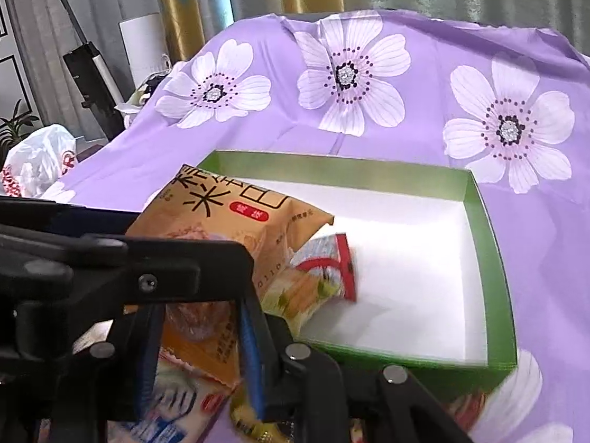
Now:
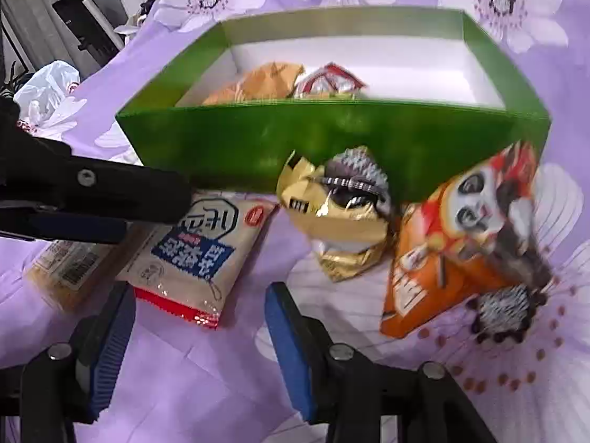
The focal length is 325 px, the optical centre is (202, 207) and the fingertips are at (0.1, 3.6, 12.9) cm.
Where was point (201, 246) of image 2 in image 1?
[157, 424]
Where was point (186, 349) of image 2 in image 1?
out of view
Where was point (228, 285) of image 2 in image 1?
out of view
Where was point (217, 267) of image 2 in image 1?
out of view
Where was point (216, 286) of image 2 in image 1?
out of view
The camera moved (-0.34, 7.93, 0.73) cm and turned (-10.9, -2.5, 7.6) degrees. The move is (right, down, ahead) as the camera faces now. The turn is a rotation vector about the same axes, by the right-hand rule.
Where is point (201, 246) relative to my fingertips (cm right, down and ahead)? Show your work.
Same point in image 1: (157, 424)
Lens distortion: too large to triangulate
Estimated depth ≈ 18.1 cm
Right of the camera = (x − centre x) × depth / focal length = (201 − 202) × 18.1 / 325 = -0.1 cm
Down from the camera = (y − centre y) × depth / focal length = (246 − 207) × 18.1 / 325 = 2.2 cm
From the fingertips = (right, down, depth) − fingertips = (-0.1, 2.2, 18.1) − (0.1, 3.6, 12.9) = (-0.2, -1.4, 5.2) cm
Between the fingers? no
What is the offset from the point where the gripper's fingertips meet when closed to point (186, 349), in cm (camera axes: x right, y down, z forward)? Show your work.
Same point in image 1: out of view, so can't triangulate
Estimated depth ≈ 15.0 cm
Right of the camera ≈ -0.8 cm
Down from the camera ≈ 7.0 cm
From the fingertips = (right, down, depth) − fingertips = (-0.8, 7.0, 15.0) − (0.1, 3.6, 12.9) = (-0.9, 3.4, 2.1) cm
Between the fingers? no
